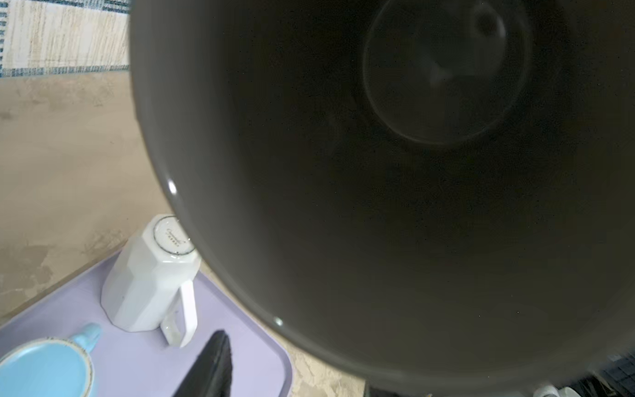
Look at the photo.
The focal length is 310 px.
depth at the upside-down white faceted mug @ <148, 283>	11.8 in.
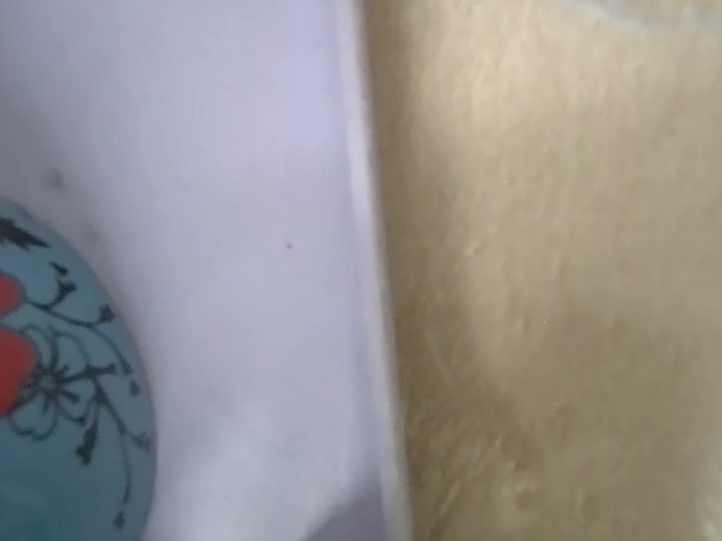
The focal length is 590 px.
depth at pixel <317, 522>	3.7 in.
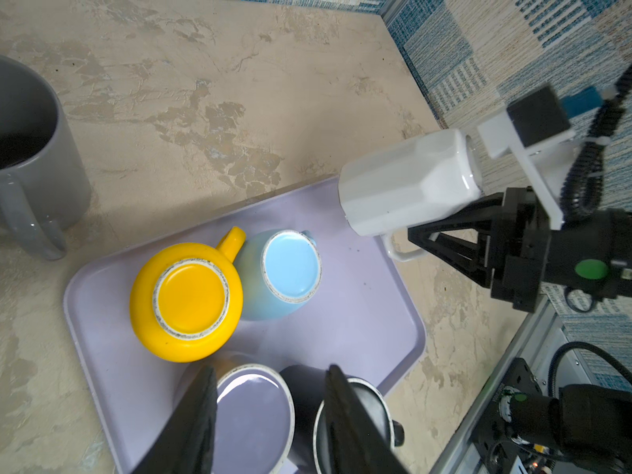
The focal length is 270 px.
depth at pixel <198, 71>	13.4 in.
